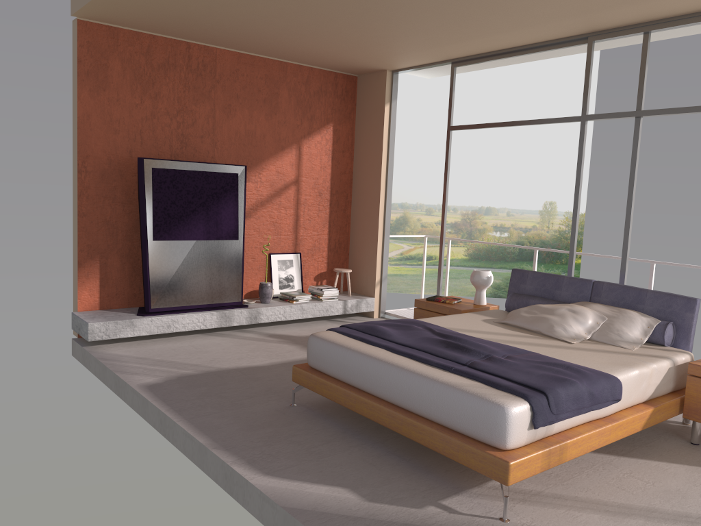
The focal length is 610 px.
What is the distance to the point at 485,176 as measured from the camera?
2440 cm

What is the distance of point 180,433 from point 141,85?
3881 mm

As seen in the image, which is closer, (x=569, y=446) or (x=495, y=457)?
(x=495, y=457)

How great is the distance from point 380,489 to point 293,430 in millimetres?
942

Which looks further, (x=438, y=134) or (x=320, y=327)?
(x=438, y=134)

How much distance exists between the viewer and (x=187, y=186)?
632 cm

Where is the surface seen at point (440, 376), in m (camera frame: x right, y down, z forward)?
(0.52, 0.66, 3.51)

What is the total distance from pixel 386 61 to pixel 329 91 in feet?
3.10

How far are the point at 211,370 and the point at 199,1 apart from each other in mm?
3175

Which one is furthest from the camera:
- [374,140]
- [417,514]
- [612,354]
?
[374,140]

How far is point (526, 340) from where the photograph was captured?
4.52 metres

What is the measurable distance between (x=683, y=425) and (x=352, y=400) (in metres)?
2.54

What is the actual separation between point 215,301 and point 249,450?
3.08 m

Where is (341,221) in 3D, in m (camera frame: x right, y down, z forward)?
(-0.12, -0.56, 8.14)

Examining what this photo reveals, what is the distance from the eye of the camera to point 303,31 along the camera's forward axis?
599cm

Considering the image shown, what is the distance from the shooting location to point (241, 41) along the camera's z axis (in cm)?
650

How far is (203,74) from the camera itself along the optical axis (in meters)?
6.71

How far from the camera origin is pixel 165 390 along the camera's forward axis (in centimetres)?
473

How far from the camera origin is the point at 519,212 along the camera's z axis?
24.5m

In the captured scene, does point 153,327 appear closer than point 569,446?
No

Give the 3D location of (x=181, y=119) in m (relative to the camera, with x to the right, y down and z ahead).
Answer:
(-1.84, -1.56, 6.62)

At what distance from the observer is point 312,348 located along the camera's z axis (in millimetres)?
4386

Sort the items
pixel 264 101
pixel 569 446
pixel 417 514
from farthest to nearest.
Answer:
pixel 264 101 > pixel 569 446 > pixel 417 514
